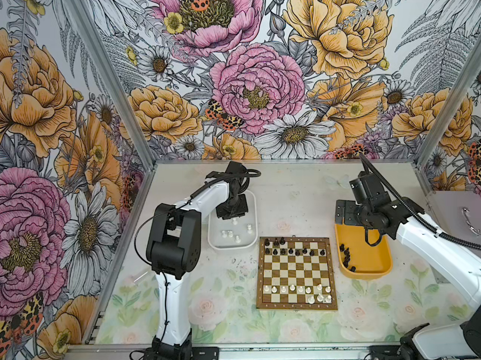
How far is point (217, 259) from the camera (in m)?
0.945
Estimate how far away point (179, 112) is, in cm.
110.1
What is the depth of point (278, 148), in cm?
124.4
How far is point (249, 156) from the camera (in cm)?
127.6
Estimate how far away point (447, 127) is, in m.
1.106
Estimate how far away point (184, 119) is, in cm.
112.7
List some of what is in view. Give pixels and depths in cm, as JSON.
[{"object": "wooden chess board", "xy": [285, 263], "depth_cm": 92.0}]
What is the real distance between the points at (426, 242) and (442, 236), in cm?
2.9
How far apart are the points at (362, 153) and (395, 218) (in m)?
0.766
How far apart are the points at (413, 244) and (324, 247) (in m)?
0.443
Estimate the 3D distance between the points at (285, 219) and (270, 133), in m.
0.367
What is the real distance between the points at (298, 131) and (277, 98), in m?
0.178
